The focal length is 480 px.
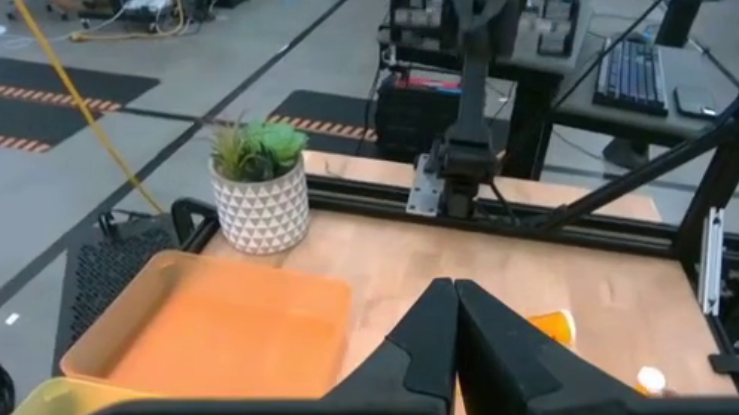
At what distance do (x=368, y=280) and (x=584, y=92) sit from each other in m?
0.709

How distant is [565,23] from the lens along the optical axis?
0.453m

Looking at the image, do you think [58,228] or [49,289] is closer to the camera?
[49,289]

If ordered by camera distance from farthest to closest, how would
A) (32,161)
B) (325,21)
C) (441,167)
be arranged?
1. (325,21)
2. (32,161)
3. (441,167)

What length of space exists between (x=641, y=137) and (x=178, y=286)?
36.36 inches

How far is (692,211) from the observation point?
2.216ft

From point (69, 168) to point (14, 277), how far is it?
0.749 metres

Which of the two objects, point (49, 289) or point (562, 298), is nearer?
point (562, 298)

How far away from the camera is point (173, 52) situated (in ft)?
12.084

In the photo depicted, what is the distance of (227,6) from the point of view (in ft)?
15.270

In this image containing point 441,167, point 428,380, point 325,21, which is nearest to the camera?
point 428,380

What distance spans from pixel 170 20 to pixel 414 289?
167.65 inches

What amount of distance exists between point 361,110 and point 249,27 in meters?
1.805

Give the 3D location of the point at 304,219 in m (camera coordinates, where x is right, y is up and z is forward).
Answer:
(-0.096, -0.018, 0.740)

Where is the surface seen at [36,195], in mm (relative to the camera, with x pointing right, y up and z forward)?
(-1476, 51, 2271)

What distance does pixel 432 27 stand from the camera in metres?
0.487

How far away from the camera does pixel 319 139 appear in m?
2.702

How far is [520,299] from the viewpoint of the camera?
0.649 m

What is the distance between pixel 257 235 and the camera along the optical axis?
695 millimetres

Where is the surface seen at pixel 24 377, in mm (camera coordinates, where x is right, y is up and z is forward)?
(-1038, -515, 1530)

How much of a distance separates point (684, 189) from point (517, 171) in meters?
1.749

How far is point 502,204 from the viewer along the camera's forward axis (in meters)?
0.780

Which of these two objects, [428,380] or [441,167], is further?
[441,167]
